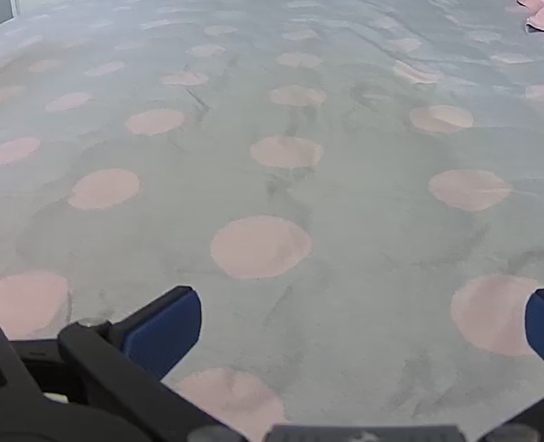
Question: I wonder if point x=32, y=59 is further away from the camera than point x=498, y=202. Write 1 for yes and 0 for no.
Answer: 1

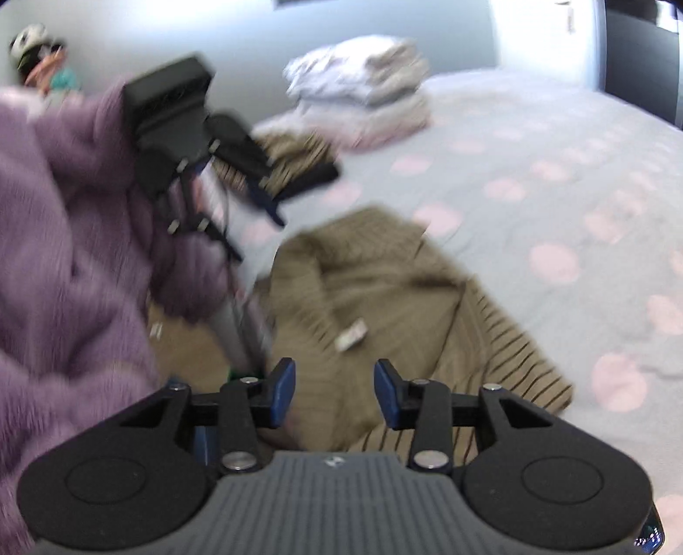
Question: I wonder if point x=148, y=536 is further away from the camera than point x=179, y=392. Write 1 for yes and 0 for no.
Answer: 0

